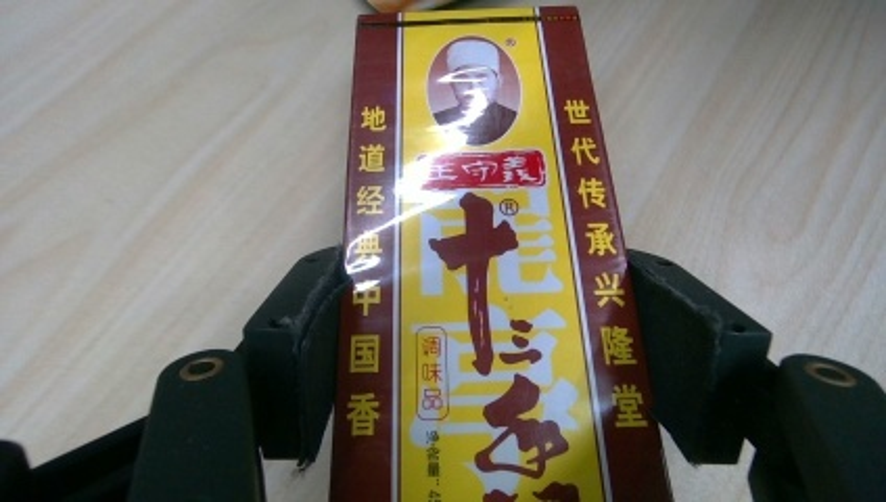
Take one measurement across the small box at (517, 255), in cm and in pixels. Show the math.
Actual span ≈ 5.2 cm
Edge pixels: (347, 255), (625, 255)
Apparent span = 625 − 347 = 278 px
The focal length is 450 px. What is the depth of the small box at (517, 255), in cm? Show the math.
Depth = focal length × actual span ÷ apparent span = 450 × 5.2 ÷ 278 = 8.4 cm
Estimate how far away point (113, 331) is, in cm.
11.5
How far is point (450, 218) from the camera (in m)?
0.095
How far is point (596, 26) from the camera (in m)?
0.148
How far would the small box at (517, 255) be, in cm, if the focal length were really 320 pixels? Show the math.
Depth = focal length × actual span ÷ apparent span = 320 × 5.2 ÷ 278 = 6.0 cm
